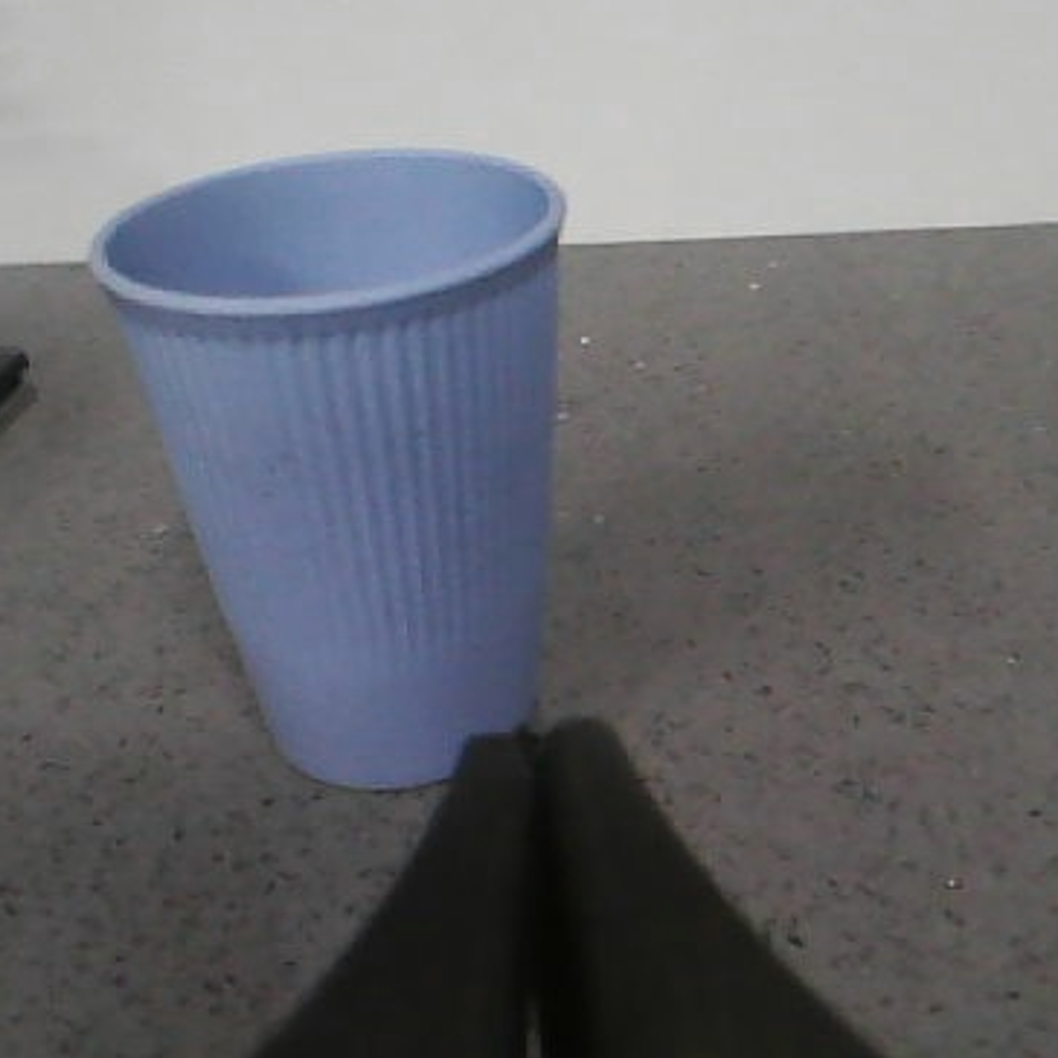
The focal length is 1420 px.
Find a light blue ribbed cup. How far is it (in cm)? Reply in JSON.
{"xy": [338, 318], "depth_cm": 21.6}
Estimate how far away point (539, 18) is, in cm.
50.9
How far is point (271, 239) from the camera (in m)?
0.289
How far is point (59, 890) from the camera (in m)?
0.256
